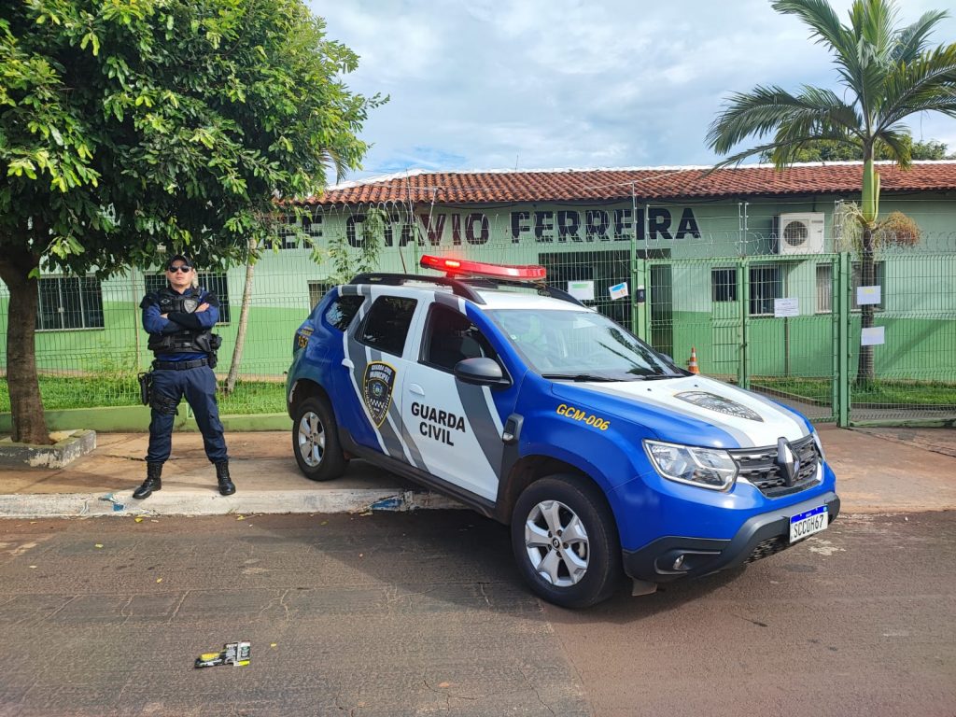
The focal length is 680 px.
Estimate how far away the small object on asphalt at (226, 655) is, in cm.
320.1
